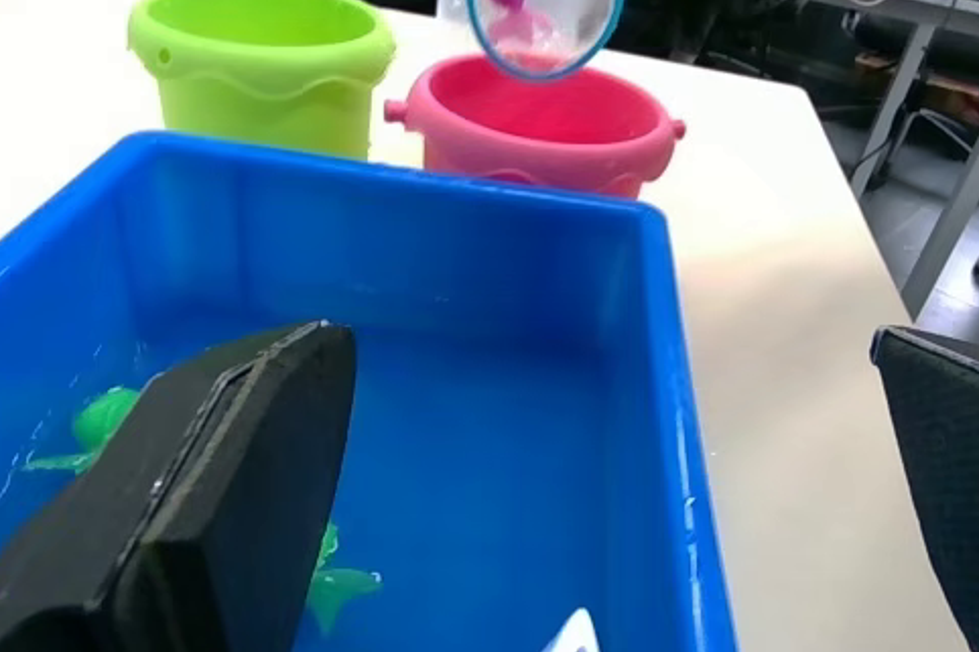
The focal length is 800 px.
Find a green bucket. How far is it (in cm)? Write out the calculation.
Pixel: (258, 61)
Edge pixels: (128, 39), (379, 80)
Apparent size = √((379 − 128)² + (80 − 39)²) = 254 px
Actual size ≈ 10.1 cm
Distance = focal length × actual size ÷ apparent size = 800 × 10.1 ÷ 254 = 31.8 cm
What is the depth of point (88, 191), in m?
0.237
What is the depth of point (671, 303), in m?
0.239
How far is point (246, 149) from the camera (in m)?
0.275
